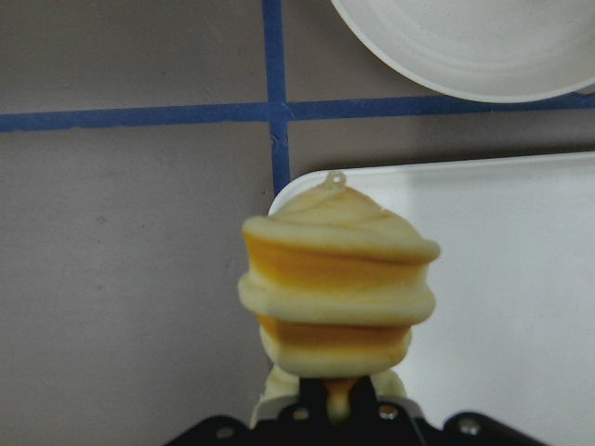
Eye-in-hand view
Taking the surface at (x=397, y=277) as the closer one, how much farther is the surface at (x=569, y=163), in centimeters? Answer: about 11.7 cm
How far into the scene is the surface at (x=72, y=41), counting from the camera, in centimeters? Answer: about 23.1 cm
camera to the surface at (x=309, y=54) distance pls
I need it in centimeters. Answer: about 22.8 cm
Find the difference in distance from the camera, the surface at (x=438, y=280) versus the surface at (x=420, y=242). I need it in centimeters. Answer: about 13.6 cm
